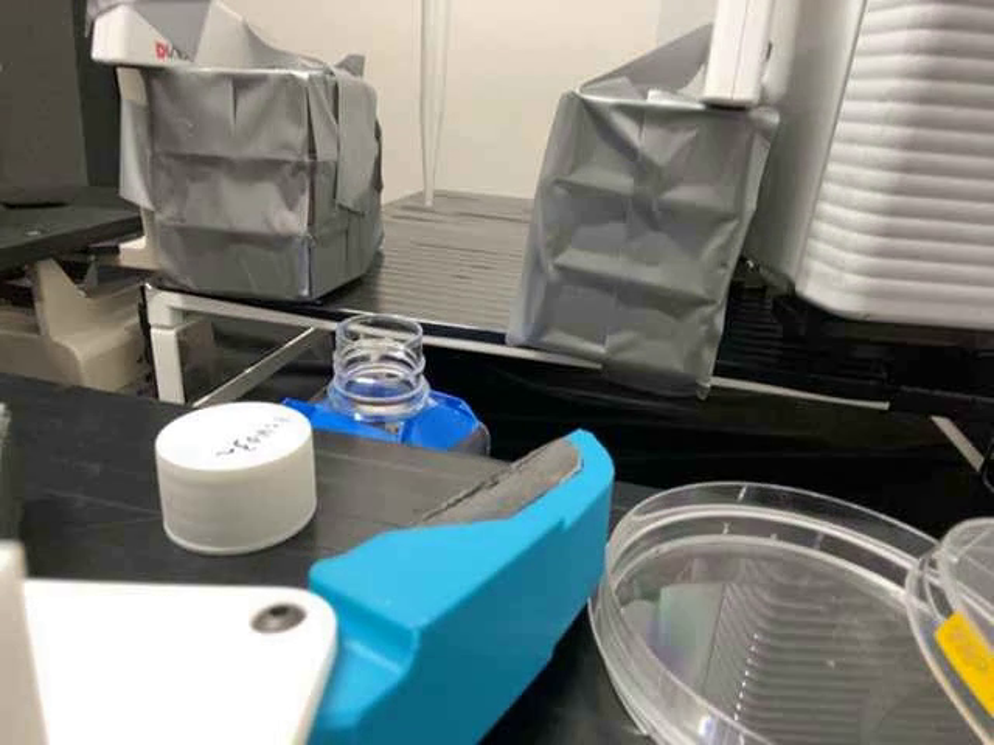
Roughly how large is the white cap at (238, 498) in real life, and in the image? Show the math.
Physical size ≈ 4.1 cm
Edge pixels: (230, 405), (244, 553)
Size in pixels = √((244 - 230)² + (553 - 405)²) = 149 px
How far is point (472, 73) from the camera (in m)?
0.872
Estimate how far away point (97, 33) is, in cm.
30.9
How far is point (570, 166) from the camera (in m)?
0.278
